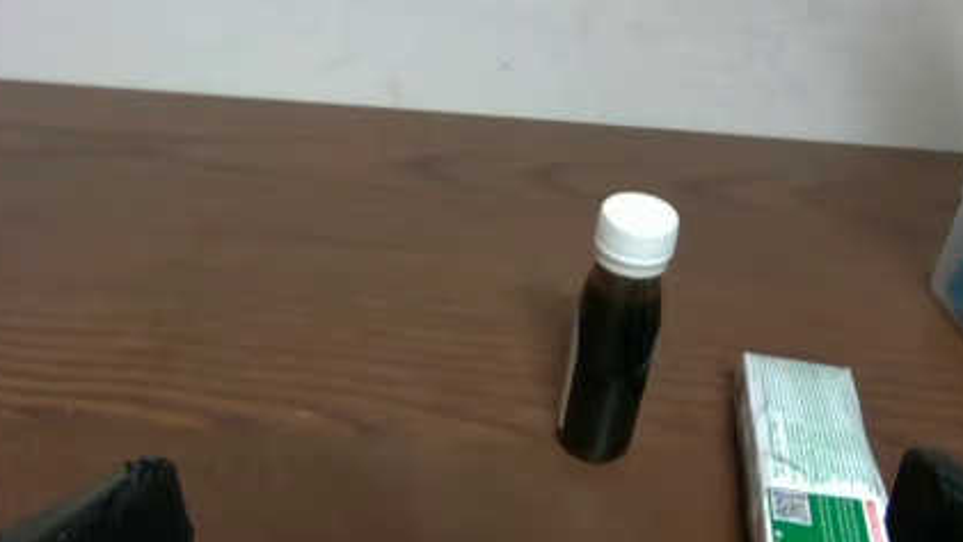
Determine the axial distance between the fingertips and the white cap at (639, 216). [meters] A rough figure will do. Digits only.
0.18
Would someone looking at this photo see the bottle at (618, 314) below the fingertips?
no
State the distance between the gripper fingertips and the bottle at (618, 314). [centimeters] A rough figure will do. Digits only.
19
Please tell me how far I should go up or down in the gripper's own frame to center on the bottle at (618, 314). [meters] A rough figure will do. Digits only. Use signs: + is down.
0.08
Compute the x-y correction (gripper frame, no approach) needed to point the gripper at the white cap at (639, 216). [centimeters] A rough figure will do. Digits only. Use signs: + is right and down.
4, 4
